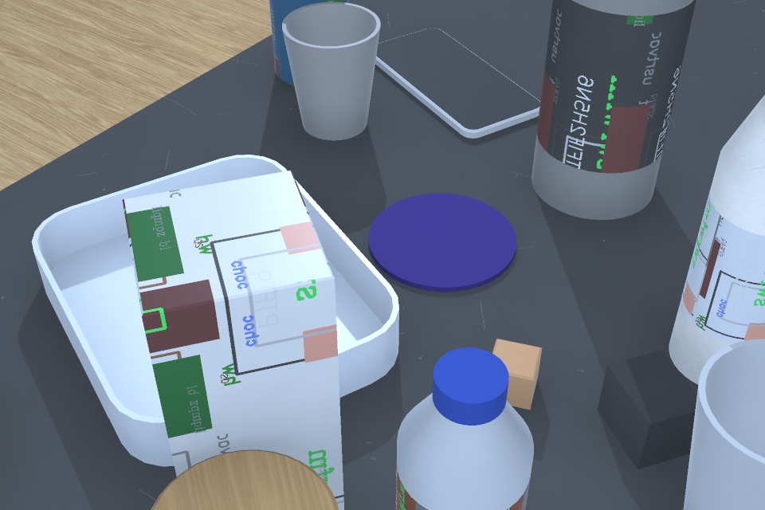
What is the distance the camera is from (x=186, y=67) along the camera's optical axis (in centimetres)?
227.0

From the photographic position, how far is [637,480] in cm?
52.2

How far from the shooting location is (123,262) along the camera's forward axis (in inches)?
25.63

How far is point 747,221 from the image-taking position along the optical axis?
19.50 inches

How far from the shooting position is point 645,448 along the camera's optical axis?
0.52 m

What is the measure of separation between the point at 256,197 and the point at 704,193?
16.64 inches

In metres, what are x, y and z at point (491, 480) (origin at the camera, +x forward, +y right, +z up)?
(0.397, 0.044, -0.090)

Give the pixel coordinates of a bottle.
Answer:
(464, 441)

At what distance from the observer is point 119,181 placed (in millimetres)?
725

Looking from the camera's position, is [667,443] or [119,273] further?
[119,273]

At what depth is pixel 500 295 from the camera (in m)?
0.63

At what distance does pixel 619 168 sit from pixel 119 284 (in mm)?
337

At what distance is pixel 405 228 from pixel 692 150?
0.797ft

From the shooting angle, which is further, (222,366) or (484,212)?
(484,212)

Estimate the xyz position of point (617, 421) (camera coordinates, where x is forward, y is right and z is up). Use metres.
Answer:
(0.538, 0.128, -0.091)

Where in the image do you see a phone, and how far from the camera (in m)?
(456, 83), 0.815 m

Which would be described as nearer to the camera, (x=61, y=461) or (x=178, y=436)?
(x=178, y=436)

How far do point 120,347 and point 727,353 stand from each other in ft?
1.13

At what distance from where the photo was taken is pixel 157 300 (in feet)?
1.16
